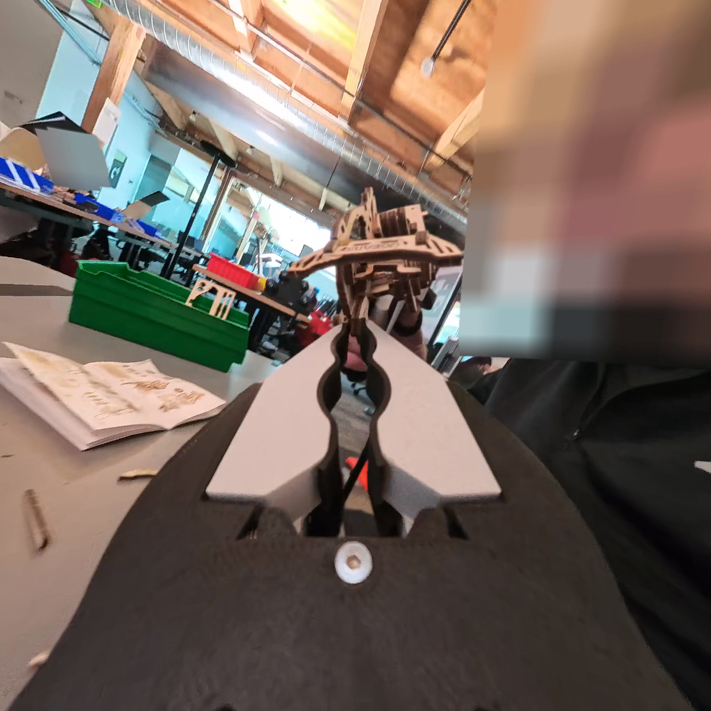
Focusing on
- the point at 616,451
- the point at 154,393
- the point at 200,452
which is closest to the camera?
the point at 200,452

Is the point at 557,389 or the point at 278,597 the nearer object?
the point at 278,597

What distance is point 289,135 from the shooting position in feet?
13.006

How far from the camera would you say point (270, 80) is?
10.785 feet

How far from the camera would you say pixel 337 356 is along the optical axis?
0.357 feet

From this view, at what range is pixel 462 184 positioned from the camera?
13.406 feet

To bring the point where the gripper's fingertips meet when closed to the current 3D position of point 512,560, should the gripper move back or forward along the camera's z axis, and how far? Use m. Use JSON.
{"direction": "back", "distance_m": 0.099}

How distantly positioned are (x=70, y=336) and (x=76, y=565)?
1.338ft

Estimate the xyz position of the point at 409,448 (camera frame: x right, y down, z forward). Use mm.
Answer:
(13, 23, 73)

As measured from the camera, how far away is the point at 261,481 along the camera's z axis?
0.215ft

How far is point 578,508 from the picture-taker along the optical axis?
0.243m

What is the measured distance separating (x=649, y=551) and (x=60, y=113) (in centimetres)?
297.5

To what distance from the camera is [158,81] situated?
12.052 feet

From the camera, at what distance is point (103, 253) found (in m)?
3.185

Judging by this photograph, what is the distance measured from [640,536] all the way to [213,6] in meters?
5.333

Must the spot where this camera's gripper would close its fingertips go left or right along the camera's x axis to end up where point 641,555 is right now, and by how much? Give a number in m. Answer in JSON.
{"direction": "right", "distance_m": 0.195}

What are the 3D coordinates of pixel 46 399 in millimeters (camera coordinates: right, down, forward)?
(-300, 42, 289)

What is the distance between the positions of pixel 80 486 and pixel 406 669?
30.0 centimetres

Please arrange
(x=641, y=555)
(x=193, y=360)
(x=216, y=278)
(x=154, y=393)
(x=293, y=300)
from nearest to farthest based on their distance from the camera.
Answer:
(x=641, y=555)
(x=154, y=393)
(x=193, y=360)
(x=216, y=278)
(x=293, y=300)

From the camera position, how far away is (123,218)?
9.269 ft

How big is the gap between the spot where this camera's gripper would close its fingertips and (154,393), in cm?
36.3

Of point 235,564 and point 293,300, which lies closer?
point 235,564

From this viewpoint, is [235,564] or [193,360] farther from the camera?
[193,360]

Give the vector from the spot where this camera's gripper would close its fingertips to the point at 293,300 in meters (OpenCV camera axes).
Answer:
(-0.419, -0.358, 1.873)

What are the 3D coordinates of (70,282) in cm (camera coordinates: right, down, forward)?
(-66.2, -16.9, 69.3)

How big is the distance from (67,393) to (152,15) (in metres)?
4.698

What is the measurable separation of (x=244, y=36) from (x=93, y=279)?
4247 millimetres
